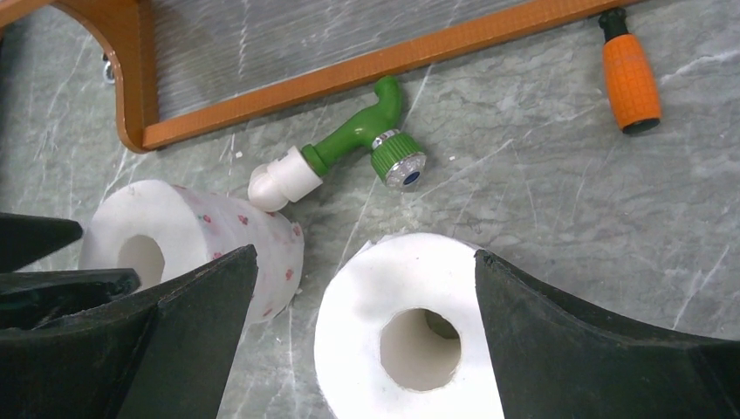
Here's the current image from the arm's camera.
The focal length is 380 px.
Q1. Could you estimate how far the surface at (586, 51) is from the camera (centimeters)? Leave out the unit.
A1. 27.6

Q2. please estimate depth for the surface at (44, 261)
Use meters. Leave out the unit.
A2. 0.432

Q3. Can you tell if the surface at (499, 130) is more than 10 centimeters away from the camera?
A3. yes

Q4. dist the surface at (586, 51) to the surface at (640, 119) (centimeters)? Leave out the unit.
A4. 6.9

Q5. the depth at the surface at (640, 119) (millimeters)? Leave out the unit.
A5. 241

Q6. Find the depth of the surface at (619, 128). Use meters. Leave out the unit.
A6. 0.264

